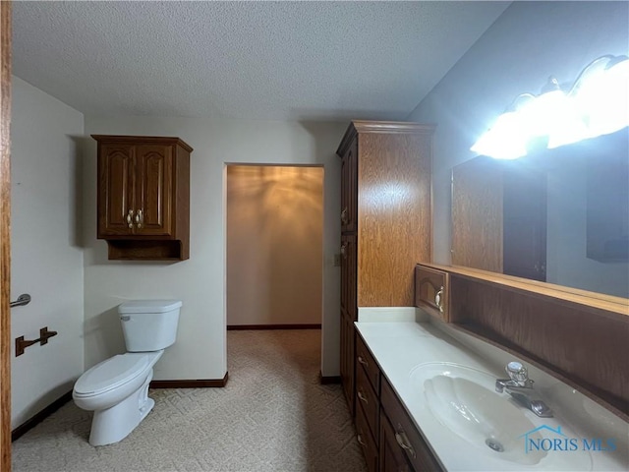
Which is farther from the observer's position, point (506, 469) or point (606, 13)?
point (606, 13)

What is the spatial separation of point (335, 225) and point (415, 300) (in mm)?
950

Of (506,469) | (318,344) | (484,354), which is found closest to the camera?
(506,469)

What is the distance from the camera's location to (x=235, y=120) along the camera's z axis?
237cm

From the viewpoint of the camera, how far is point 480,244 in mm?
1354

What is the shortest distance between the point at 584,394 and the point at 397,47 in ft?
5.47

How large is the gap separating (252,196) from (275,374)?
2259mm

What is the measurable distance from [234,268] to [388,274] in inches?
100

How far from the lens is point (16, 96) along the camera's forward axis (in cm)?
176

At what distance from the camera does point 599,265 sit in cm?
81

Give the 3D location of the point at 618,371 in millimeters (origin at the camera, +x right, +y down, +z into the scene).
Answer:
(831, 369, 729)

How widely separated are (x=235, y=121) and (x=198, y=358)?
2.13m

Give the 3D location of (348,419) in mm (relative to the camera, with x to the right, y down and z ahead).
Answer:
(248, 1342, 1954)

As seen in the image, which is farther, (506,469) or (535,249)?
(535,249)

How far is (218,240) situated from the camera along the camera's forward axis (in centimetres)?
238

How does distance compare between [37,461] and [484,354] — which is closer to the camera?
[484,354]

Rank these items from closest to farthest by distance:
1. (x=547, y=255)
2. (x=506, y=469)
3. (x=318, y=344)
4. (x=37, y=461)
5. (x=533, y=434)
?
(x=506, y=469), (x=533, y=434), (x=547, y=255), (x=37, y=461), (x=318, y=344)

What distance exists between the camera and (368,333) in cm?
156

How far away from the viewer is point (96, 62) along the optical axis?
1611 millimetres

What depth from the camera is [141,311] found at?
211 cm

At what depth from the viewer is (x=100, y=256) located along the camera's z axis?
2.31 metres

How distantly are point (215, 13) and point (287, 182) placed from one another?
8.19 ft

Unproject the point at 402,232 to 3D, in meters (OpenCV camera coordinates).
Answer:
(0.59, -0.02, 1.80)
